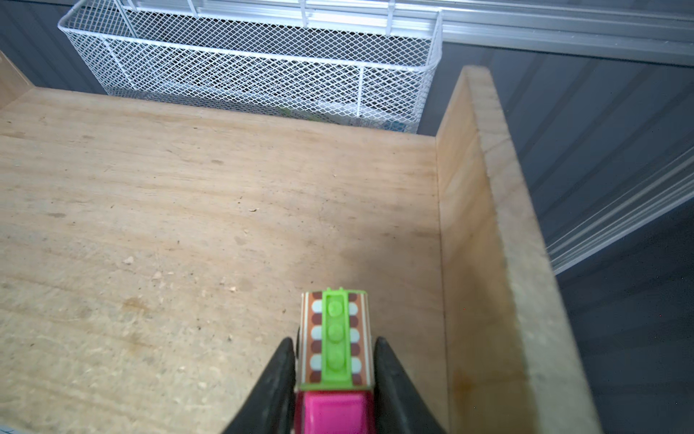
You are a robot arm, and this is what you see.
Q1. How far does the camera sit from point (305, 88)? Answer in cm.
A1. 23.6cm

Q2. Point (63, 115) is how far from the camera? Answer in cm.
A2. 20.6cm

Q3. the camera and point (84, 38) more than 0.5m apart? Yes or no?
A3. No

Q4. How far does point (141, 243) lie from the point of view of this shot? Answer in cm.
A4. 14.0cm

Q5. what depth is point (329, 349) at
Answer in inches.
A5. 3.2in

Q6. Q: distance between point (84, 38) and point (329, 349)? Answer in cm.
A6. 36.9cm

